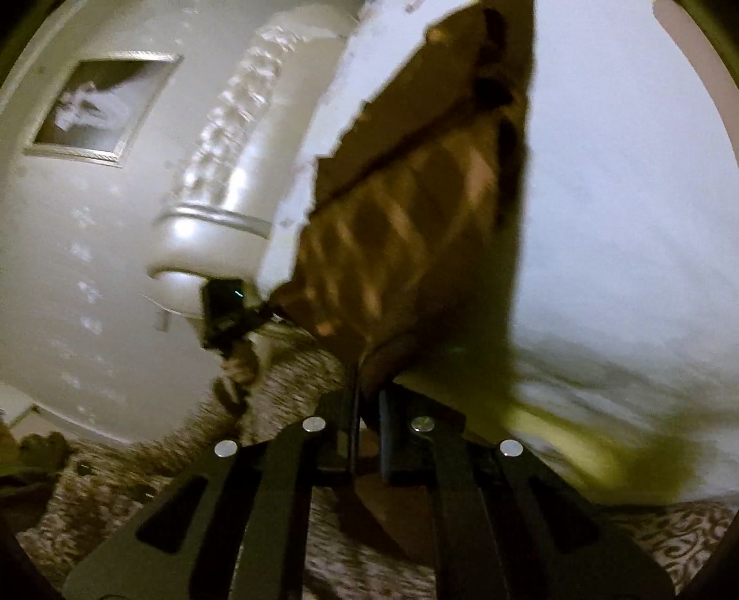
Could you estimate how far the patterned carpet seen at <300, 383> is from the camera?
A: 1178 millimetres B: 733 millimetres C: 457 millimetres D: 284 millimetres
C
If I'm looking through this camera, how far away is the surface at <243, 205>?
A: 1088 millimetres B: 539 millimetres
A
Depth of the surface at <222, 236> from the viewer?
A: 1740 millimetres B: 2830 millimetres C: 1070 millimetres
C
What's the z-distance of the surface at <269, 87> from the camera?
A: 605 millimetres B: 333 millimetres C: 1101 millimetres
C
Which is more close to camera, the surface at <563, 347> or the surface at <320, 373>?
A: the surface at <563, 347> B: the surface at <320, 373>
A
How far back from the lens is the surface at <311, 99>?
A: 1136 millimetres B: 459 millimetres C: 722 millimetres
A
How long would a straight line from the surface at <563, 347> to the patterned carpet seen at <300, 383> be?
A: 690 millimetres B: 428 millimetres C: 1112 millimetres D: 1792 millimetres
B
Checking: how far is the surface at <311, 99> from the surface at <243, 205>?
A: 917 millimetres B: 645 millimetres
B
